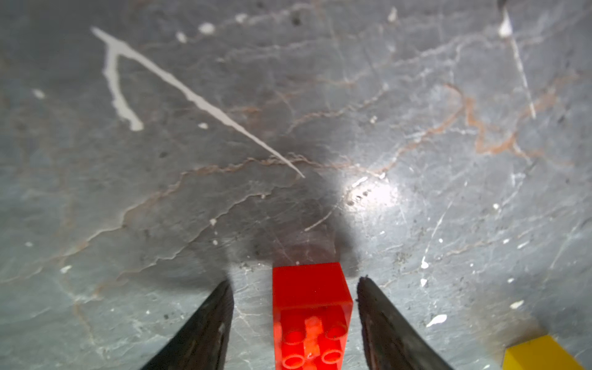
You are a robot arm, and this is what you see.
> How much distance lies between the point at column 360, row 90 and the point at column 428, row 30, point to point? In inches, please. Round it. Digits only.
1
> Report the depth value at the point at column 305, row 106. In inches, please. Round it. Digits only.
3
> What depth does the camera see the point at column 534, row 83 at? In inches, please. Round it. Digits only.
3
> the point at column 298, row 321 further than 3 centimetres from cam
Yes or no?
yes
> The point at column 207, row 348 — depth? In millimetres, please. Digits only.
73
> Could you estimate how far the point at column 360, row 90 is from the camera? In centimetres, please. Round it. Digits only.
7
